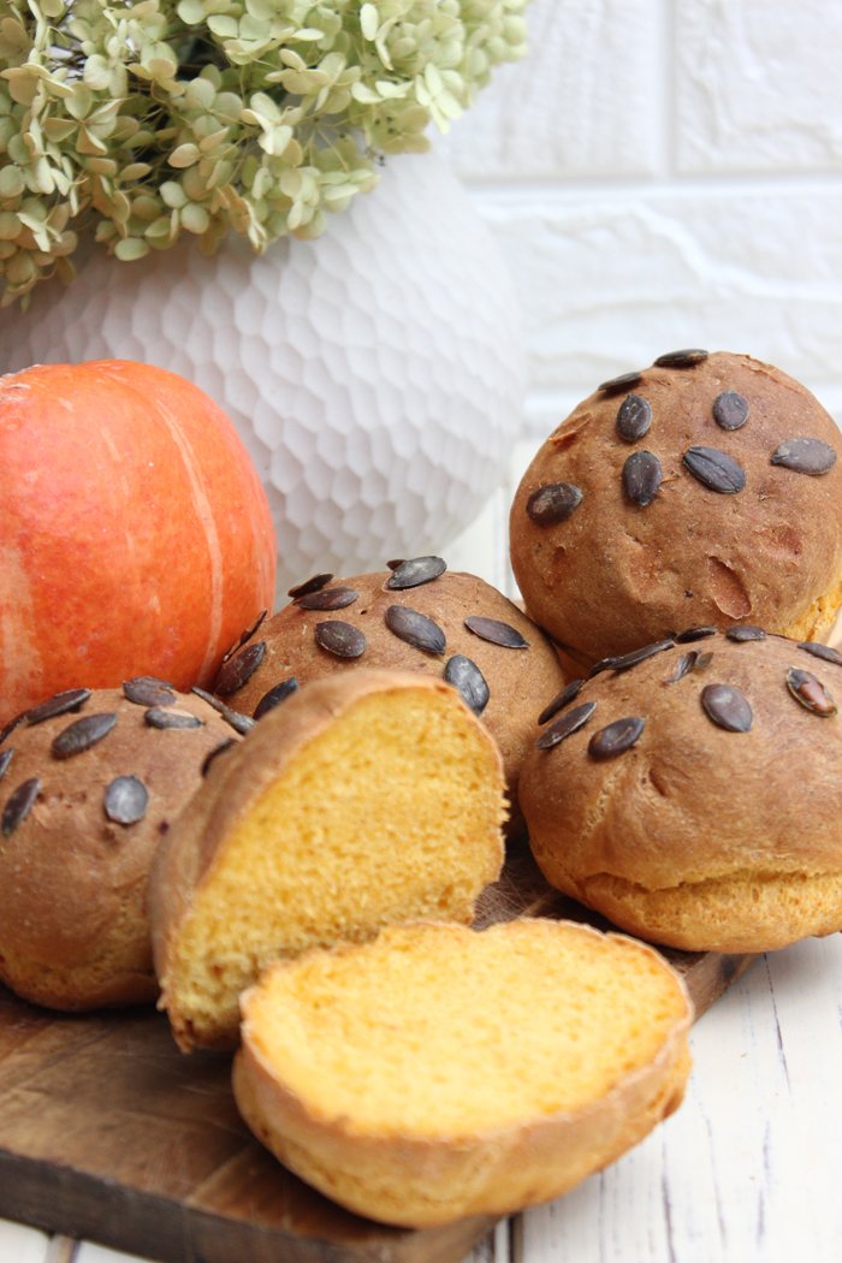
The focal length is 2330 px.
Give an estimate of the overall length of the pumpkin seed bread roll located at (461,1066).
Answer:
8.8cm
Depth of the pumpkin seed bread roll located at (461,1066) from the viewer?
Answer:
45.3cm
